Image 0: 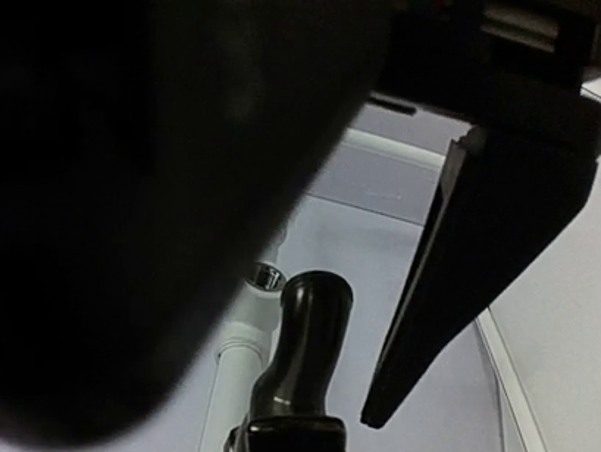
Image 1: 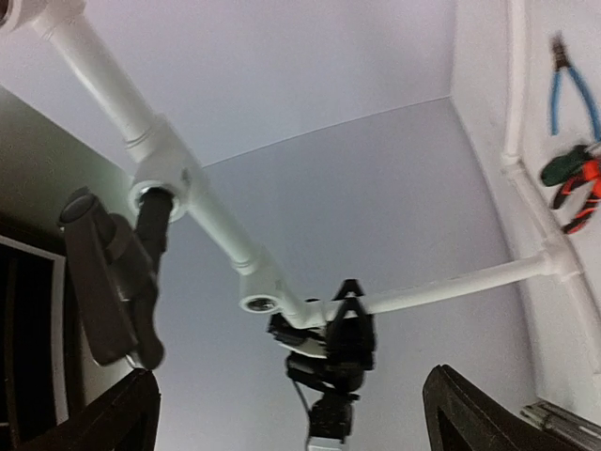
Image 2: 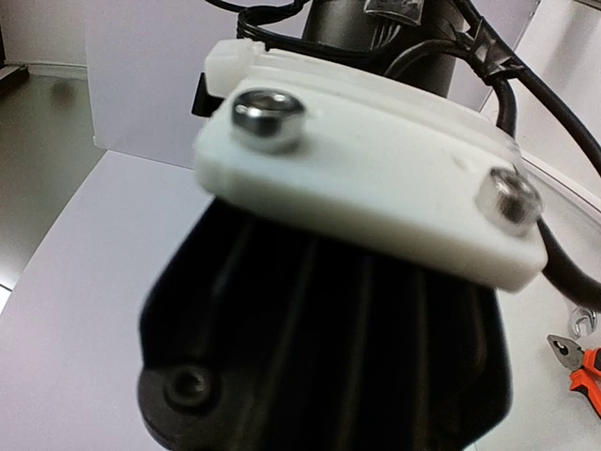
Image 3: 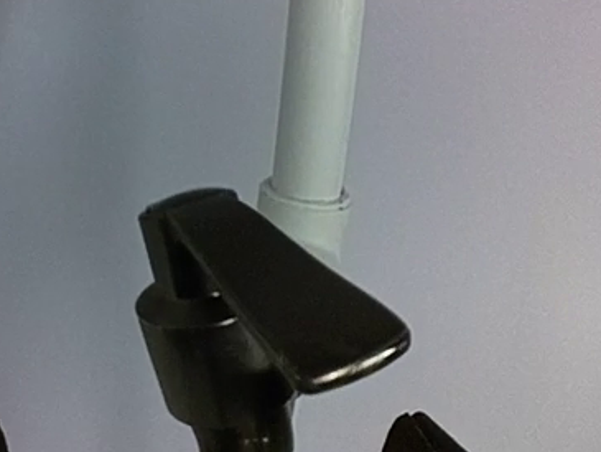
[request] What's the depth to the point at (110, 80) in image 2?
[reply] 69.8 cm.
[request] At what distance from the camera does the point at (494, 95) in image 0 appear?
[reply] 7.4 cm.
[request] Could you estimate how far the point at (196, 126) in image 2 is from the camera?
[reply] 78.1 cm.
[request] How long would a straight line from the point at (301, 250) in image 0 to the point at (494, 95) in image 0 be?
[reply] 75.0 cm.
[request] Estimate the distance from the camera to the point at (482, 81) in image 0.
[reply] 7.4 cm.
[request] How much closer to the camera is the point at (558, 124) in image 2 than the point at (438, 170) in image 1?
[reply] 30.7 cm.
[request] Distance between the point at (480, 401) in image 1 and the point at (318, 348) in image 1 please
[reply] 37.6 cm.
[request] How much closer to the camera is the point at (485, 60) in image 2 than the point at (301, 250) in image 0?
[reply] 74.1 cm.
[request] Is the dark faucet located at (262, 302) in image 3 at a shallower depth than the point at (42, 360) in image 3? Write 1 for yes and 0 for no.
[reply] 1
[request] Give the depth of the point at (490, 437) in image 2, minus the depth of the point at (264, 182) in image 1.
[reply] -47.9 cm.
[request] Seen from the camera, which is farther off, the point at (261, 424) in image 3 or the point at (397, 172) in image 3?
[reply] The point at (397, 172) in image 3.
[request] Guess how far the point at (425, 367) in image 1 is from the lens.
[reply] 56.0 cm.
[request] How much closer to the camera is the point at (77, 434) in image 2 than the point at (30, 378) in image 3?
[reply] 23.7 cm.
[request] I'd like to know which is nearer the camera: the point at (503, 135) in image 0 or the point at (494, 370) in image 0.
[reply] The point at (503, 135) in image 0.
